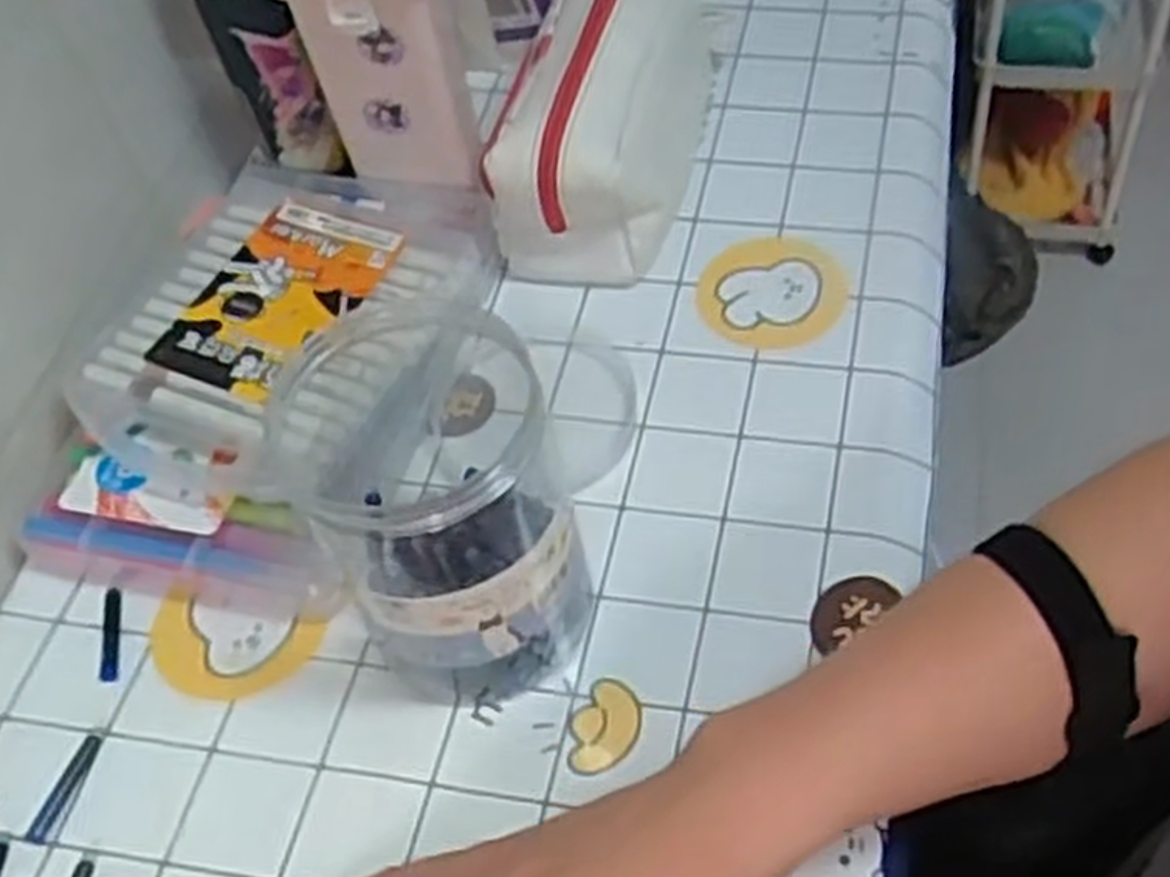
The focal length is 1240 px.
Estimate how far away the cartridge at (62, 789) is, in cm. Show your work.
Opposite edges: (100, 734), (34, 845)
True size ≈ 5.3 cm
Size in pixels = √((100 - 34)² + (845 - 734)²) = 129 px
Depth = focal length · true size / size in pixels = 1240 · 5.3 / 129 = 50.9 cm
